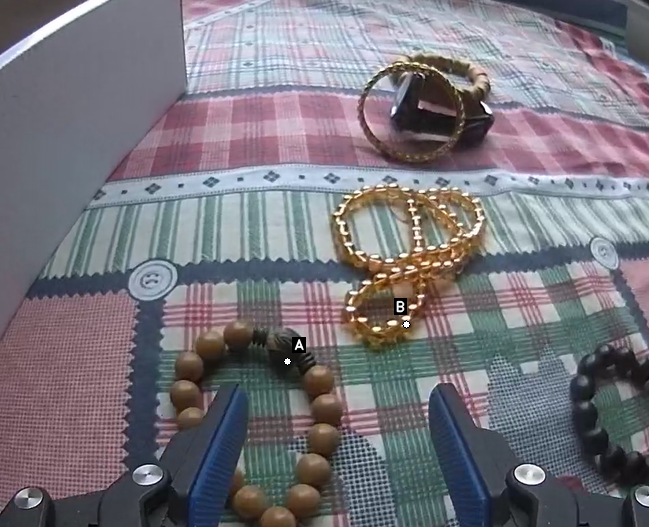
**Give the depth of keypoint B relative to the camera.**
About 6.7 inches.

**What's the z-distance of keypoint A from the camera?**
About 6.1 inches.

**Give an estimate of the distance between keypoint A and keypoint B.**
About 2.0 inches.

